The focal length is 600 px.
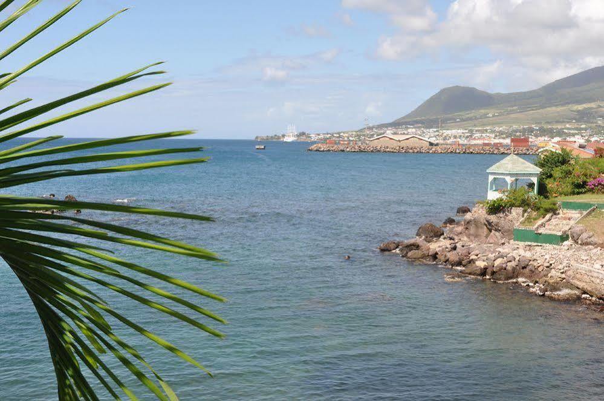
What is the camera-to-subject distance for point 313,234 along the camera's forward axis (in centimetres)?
3769

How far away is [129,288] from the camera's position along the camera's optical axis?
23.1 m

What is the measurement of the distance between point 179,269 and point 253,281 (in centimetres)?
424

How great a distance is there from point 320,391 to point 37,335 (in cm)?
980

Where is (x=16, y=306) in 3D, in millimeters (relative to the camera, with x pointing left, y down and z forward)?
(10499, 3884, 22156)

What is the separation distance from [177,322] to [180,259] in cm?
944

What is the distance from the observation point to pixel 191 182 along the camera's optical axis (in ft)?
254

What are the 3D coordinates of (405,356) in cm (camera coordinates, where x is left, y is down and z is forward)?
(-313, 469, 1816)

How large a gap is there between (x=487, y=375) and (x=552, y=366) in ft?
7.28

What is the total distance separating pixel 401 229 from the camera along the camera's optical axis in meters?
40.1

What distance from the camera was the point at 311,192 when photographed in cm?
6544

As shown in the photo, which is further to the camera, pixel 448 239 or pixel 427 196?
pixel 427 196

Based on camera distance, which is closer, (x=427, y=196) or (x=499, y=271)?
(x=499, y=271)

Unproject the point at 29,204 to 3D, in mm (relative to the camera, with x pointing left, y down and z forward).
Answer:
(722, 10, 1601)

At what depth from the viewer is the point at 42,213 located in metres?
1.60

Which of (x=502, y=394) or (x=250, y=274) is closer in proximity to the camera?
(x=502, y=394)

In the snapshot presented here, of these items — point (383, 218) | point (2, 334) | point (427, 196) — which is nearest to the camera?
point (2, 334)

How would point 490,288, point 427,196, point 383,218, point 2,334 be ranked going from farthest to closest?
point 427,196, point 383,218, point 490,288, point 2,334

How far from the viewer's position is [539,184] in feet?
127

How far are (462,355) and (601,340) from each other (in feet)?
15.9

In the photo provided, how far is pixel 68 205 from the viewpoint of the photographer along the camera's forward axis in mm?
1593

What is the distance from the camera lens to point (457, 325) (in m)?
21.2

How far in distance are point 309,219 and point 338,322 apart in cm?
2331
